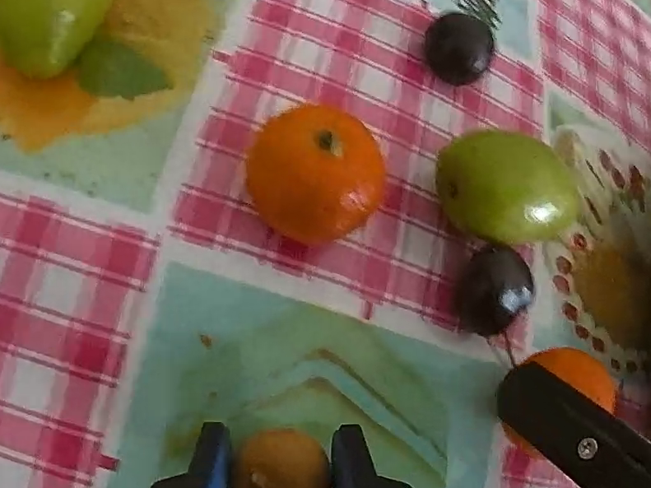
<question>In a y-up frame laid over the photo, is the y component of the offset vector from the small brown round fruit at column 282, row 470 toward the orange at column 314, row 169 positive or negative?</question>
<answer>positive</answer>
<question>In a top-to-bottom list of what's in the photo, would the orange at column 314, row 169 be placed ahead of the small brown round fruit at column 282, row 470?</question>
<answer>yes</answer>
